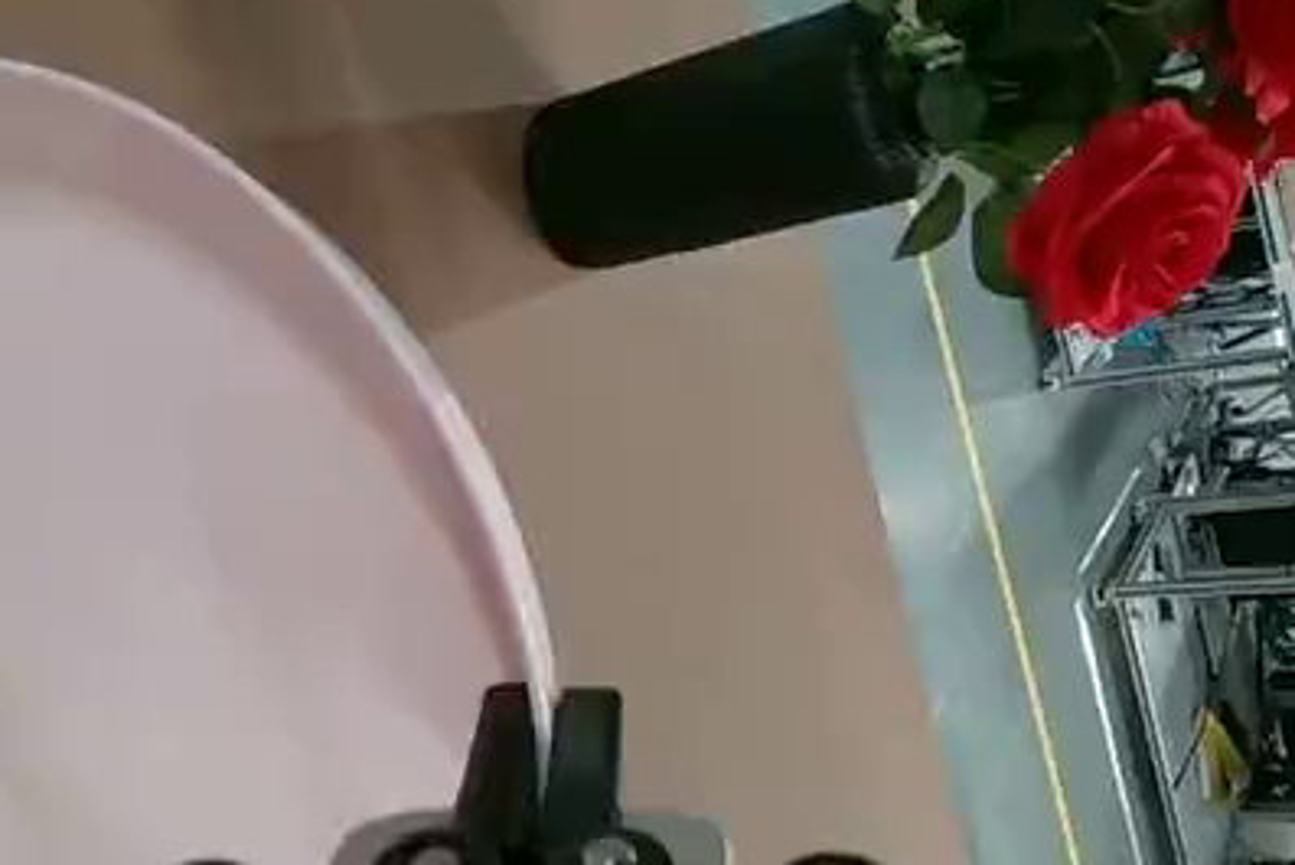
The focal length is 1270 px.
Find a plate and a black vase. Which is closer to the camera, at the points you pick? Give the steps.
Plate: at (50, 536), depth ~ 18.5 cm
Black vase: at (774, 128), depth ~ 57.1 cm
Compare the depths: 18.5 < 57.1
Closer to the camera: plate
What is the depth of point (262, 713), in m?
0.180
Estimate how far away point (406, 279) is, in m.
0.570
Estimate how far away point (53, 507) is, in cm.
18.4
